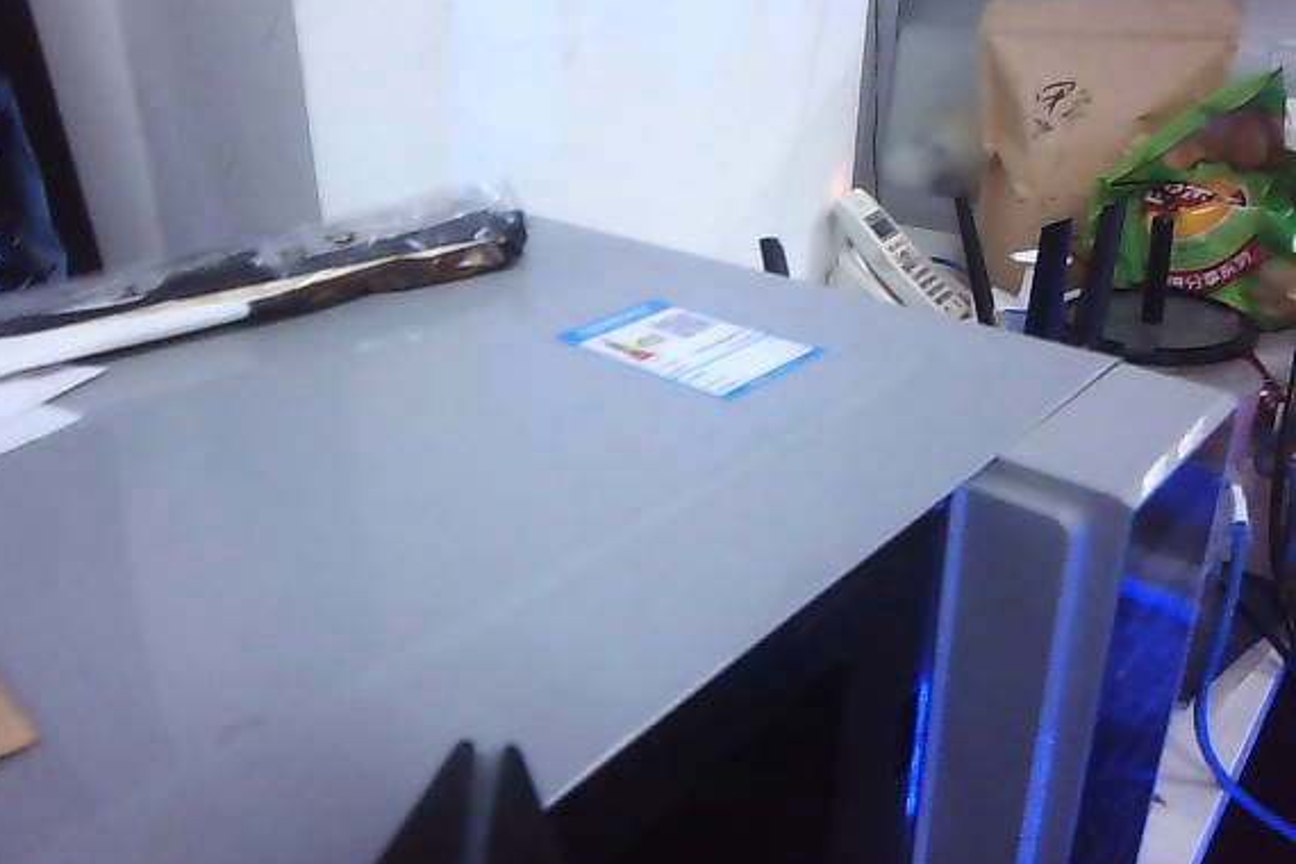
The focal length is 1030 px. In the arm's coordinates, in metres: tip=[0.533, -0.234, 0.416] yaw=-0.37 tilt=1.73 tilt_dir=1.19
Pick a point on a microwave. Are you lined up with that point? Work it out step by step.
Microwave: at (412, 551)
Going straight down, the gripper lands: below the picture
Offset right in the picture: about -0.028 m
Offset up in the picture: about 0.098 m
Picture right, in the arm's axes = (cos(yaw), sin(yaw)) = (cos(-0.37), sin(-0.37)) = (0.932, -0.362)
Picture up, in the arm's axes = (-sin(yaw), cos(yaw)) = (0.362, 0.932)
Move = offset right * picture right + offset up * picture up = -0.028 * (0.932, -0.362) + 0.098 * (0.362, 0.932) = (0.009, 0.101) m
New position = tip + move = (0.533, -0.234) + (0.009, 0.101) = (0.542, -0.133) m
Distance to move = sqrt(0.009^2 + 0.101^2) = 0.101 m
Lined up (within 0.02 m)? 0.101 >= 0.02, so no
